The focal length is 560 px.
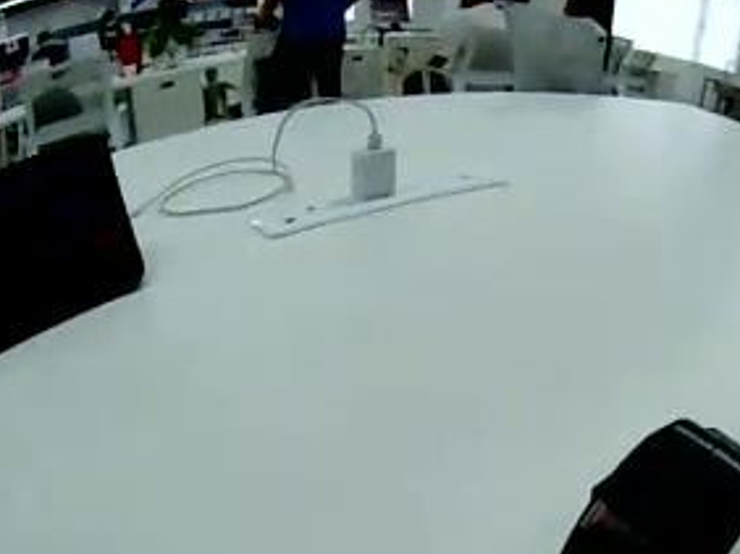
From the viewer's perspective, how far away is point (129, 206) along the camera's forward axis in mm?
662

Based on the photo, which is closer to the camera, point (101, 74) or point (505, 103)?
point (505, 103)

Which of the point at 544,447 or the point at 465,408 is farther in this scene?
the point at 465,408

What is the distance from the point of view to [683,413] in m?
0.282

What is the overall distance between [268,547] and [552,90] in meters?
1.717

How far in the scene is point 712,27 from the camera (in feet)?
15.056

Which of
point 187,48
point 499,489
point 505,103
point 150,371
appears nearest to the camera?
point 499,489

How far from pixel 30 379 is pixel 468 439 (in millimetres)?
311

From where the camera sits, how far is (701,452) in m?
0.142

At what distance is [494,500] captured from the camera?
0.237 metres

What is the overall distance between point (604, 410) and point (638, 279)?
19.1cm

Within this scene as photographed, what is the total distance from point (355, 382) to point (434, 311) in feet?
0.307

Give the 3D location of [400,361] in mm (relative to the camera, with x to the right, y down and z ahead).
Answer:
(18, 51, 338)

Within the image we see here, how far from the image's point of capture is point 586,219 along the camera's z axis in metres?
0.559

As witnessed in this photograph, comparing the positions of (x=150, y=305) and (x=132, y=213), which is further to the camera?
(x=132, y=213)

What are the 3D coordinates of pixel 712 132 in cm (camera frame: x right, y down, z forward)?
(83.6, -42.6, 122.6)

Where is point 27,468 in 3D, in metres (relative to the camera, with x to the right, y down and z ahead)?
(-0.208, 0.092, 0.273)

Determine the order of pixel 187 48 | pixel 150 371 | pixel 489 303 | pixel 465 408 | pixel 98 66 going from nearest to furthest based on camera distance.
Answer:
pixel 465 408 → pixel 150 371 → pixel 489 303 → pixel 98 66 → pixel 187 48

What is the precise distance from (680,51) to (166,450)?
623.5cm

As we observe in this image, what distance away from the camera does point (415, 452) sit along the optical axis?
26.8 cm

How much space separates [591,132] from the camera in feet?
3.281

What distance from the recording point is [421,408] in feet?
0.979

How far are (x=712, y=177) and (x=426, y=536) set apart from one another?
2.740 ft
